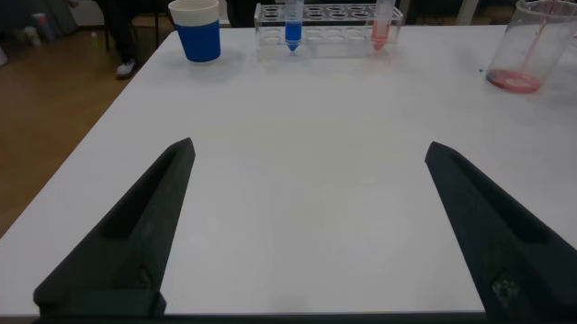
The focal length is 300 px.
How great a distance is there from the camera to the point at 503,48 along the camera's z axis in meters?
0.416

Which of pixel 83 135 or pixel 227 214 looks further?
pixel 83 135

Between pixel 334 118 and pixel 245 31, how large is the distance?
1.131 feet

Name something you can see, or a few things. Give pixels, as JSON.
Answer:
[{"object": "beaker", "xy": [537, 43]}]

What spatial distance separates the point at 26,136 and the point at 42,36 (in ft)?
5.214

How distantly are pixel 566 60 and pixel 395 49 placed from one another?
28.0 centimetres

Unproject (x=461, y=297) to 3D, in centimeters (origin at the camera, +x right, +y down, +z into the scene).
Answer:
(12.8, 10.1, 21.9)

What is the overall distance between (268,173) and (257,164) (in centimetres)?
1.7

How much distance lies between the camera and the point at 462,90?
435mm

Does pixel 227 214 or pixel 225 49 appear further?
pixel 225 49

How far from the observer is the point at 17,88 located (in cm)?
192.1

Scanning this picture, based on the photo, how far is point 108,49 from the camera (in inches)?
92.65

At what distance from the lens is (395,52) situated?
534mm

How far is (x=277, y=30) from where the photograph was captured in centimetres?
59.5

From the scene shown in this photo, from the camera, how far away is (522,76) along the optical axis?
41.0cm

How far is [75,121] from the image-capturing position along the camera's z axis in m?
1.637

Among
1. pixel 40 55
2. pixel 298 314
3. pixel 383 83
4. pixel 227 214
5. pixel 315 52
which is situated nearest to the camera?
pixel 298 314

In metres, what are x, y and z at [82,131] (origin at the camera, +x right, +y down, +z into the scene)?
(-1.106, -0.163, 1.563)
